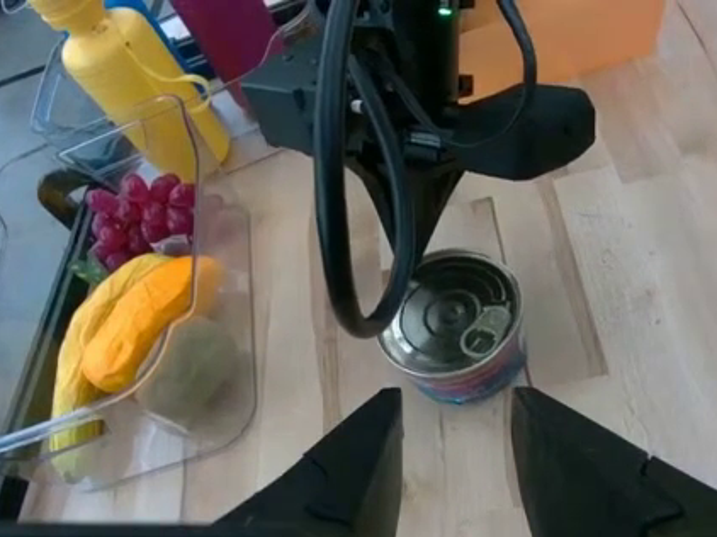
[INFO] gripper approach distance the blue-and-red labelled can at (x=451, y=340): 0.178 m
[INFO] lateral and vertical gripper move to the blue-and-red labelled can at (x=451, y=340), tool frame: 0.012 m right, 0.061 m down
